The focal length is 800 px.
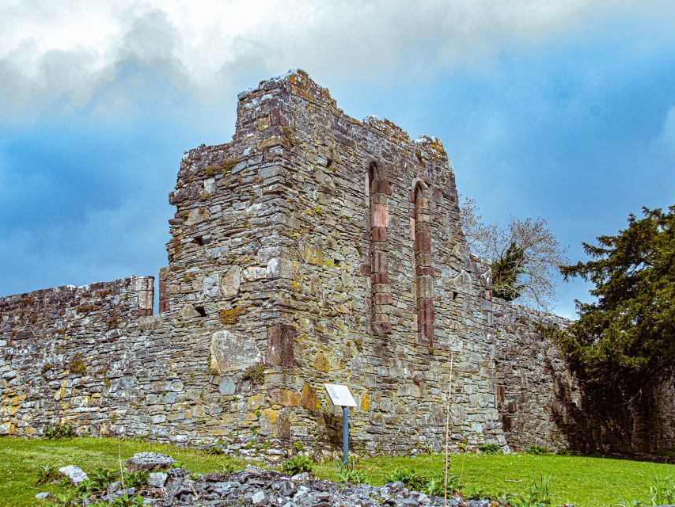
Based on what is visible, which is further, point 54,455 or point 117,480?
point 54,455

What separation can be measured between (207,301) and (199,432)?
2.10 m

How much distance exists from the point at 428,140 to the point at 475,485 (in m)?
8.49

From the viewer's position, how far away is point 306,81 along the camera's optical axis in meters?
14.0

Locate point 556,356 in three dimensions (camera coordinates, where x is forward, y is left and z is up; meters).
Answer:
(20.20, -5.54, -2.59)

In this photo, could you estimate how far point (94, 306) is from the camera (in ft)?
49.5

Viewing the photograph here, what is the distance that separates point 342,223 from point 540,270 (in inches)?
731

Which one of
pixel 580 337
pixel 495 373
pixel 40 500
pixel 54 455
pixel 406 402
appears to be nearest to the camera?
pixel 40 500

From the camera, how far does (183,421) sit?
1262 cm

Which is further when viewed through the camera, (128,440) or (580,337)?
(580,337)

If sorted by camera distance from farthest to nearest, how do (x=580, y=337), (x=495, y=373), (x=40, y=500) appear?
(x=580, y=337) > (x=495, y=373) > (x=40, y=500)

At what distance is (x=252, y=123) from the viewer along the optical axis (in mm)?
13522

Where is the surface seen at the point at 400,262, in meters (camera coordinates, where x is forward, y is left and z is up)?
(15.22, -1.21, -0.17)

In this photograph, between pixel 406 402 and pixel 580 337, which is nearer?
pixel 406 402

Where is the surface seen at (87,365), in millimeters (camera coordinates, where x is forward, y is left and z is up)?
(14725, 4642, -2078)

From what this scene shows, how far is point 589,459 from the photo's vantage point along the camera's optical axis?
1589 centimetres

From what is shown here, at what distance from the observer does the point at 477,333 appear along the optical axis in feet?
55.2

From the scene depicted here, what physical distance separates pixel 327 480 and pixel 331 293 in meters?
4.14

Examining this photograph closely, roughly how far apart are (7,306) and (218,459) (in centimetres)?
759

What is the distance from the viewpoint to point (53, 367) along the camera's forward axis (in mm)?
15269

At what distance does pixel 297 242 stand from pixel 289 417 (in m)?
2.84

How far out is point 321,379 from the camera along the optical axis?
41.6ft

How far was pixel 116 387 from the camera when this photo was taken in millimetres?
13992
